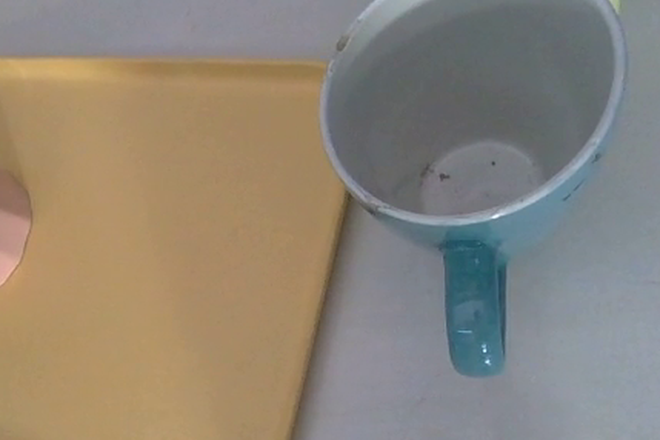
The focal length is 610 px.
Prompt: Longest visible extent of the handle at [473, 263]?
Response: 4.0 cm.

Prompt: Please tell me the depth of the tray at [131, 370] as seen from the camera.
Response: 31.7 cm.

